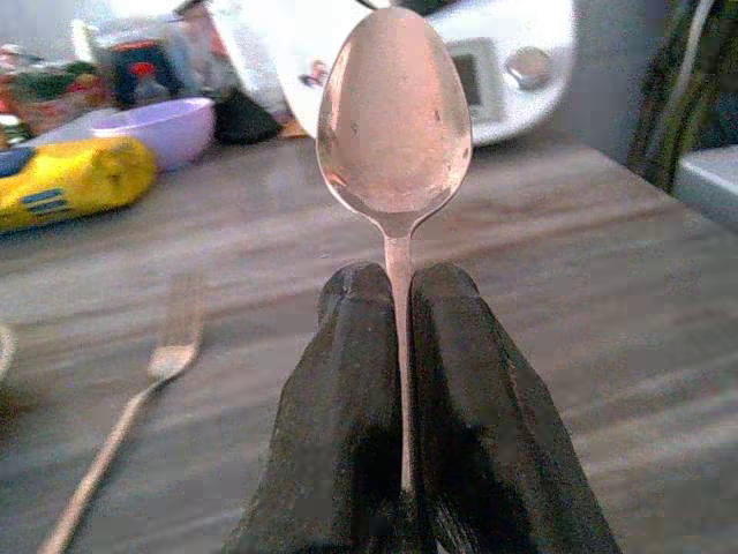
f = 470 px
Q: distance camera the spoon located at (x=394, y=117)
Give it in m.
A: About 0.124 meters.
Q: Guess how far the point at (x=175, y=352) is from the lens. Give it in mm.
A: About 244 millimeters.
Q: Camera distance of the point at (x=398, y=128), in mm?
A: About 124 millimeters.
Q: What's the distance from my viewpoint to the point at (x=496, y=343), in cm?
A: About 6.8 centimeters.
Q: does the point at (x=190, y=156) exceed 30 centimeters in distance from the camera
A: Yes.
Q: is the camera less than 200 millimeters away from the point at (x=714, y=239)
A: No.
